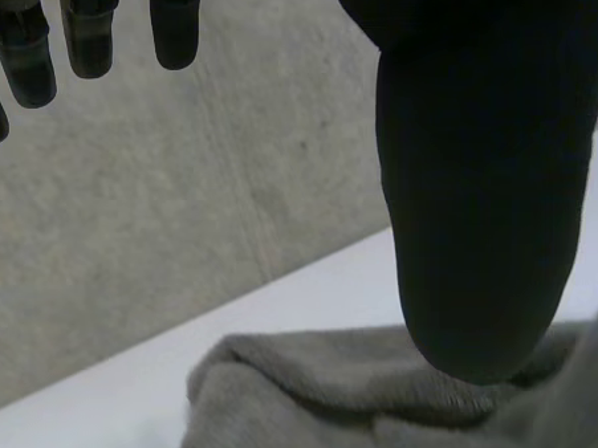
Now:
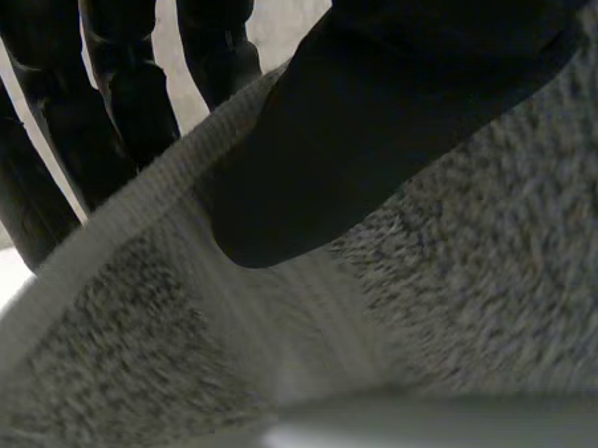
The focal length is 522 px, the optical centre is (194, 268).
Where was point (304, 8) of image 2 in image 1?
[363, 82]
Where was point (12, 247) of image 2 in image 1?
[146, 340]
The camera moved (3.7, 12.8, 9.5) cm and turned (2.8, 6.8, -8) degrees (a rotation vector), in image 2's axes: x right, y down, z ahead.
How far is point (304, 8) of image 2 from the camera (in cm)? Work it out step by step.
Same point in image 1: (363, 82)
Lens distortion: small
Corrected for the turn = (363, 82) rotated by (-2.8, -6.8, 8) degrees = (316, 136)
Disparity in y = 136 - 8 = 128 px
Pixels from centre = 136 - 268 = -132 px
Depth = (focal length · move down - pixels from centre · move ahead) / disparity = (522 · 12.8 - (-132) · 9.5) / 128 = (6681.6 - (-1254)) / 128 = 7935.6 / 128 = 62.0 cm
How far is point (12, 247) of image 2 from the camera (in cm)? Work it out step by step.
Same point in image 1: (146, 340)
Lens distortion: small
Corrected for the turn = (146, 340) rotated by (-2.8, -6.8, 8) degrees = (70, 356)
Disparity in y = 356 - 247 = 109 px
Pixels from centre = 356 - 268 = 88 px
Depth = (focal length · move down - pixels from centre · move ahead) / disparity = (522 · 12.8 - 88 · 9.5) / 109 = (6681.6 - 836) / 109 = 5845.6 / 109 = 53.6 cm
